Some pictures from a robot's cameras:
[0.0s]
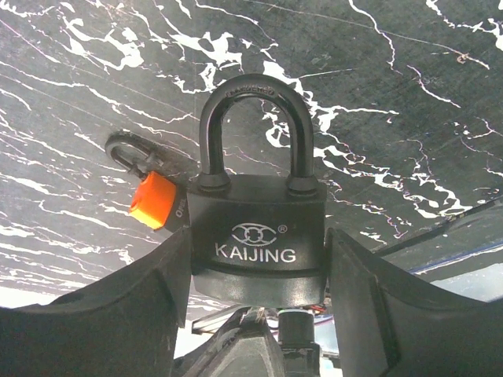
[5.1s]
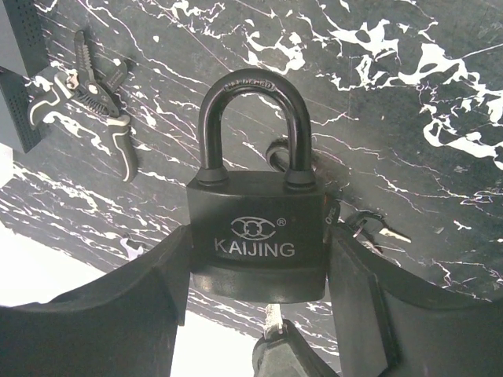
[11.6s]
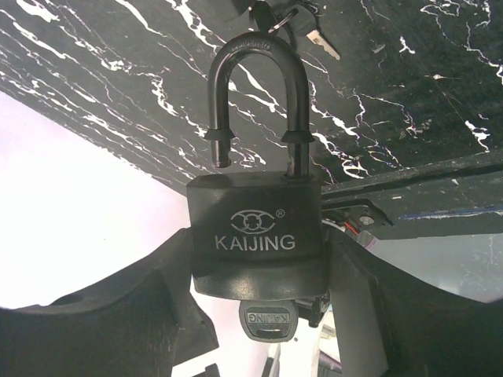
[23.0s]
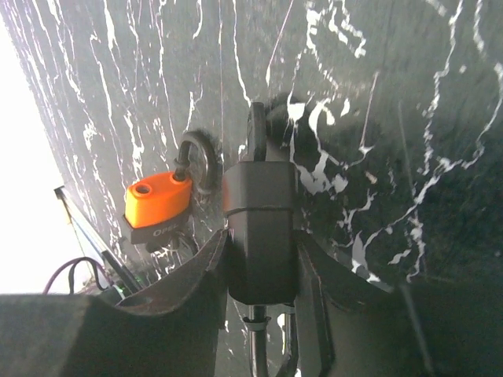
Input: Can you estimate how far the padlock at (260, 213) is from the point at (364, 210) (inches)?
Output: 1.6
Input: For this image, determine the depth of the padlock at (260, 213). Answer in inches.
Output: 4.9
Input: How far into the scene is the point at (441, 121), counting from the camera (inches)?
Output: 3.8
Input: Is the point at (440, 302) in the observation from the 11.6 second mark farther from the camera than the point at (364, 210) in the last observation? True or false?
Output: False
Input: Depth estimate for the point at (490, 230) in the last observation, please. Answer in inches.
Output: 3.8
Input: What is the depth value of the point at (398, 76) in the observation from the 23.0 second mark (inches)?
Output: 4.0
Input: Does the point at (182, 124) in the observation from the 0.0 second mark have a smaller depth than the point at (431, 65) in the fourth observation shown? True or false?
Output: False
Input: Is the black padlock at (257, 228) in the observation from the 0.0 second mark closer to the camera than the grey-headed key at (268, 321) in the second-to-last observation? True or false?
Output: True
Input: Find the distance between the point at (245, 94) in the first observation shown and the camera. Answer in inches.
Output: 4.5
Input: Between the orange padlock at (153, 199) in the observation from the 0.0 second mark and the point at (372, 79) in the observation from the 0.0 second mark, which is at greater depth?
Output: orange padlock at (153, 199) in the observation from the 0.0 second mark
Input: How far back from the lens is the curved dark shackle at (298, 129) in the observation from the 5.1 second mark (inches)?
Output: 4.7
